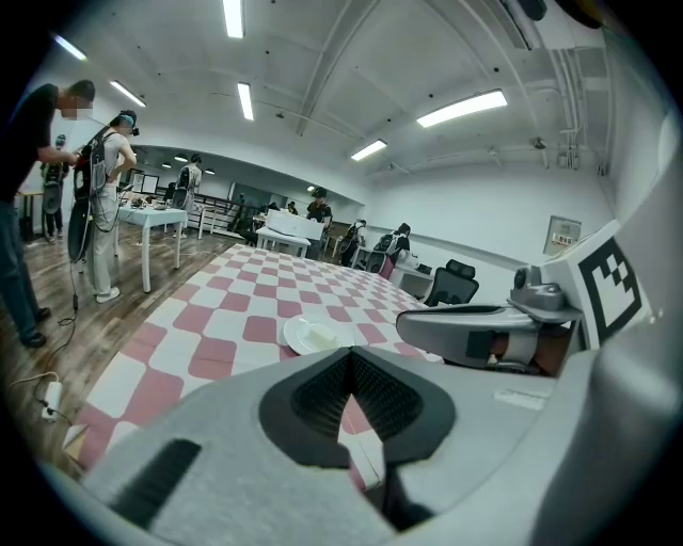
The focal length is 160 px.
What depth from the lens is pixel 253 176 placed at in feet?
13.520

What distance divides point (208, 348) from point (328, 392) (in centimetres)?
24.7

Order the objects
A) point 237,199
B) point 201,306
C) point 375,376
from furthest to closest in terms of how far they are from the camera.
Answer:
point 237,199 → point 201,306 → point 375,376

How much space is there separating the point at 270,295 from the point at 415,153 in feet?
13.437

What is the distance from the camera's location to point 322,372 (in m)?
0.075

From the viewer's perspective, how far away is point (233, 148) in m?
3.045

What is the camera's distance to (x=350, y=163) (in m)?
4.392

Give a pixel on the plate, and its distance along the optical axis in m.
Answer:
(316, 334), 0.333 m

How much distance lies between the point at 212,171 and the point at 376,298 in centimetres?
575.5

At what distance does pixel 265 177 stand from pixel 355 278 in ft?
16.821

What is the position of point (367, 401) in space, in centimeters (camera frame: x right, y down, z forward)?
(1.4, 8.2, 8.5)

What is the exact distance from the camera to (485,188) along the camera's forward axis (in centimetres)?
200.1

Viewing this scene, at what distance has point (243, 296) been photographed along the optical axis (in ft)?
1.233

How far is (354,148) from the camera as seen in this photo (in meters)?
3.771

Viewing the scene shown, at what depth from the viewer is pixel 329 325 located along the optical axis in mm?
375

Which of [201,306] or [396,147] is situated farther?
[396,147]

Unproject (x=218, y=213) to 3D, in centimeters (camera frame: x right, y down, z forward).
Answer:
(-347.1, -158.2, 362.6)

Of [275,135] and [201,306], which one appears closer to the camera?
[201,306]
